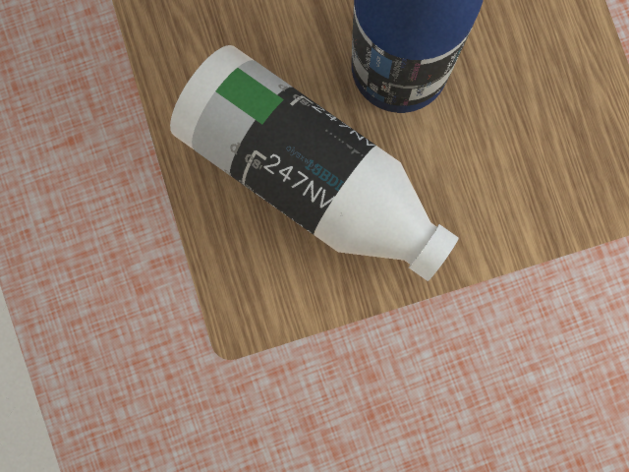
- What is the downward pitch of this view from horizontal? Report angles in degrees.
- 83 degrees
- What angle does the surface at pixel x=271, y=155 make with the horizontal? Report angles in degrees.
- 22 degrees
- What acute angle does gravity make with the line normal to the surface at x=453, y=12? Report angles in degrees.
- 60 degrees
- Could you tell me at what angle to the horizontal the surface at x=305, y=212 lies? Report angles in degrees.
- 56 degrees
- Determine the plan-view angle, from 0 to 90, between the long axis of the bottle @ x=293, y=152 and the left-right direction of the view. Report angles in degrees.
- 36 degrees
